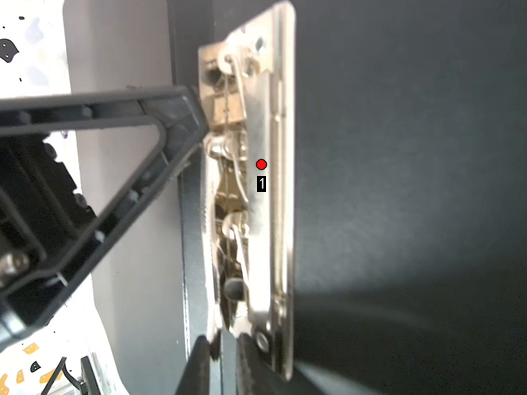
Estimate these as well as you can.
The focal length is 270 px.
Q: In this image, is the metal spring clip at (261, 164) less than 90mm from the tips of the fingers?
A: yes
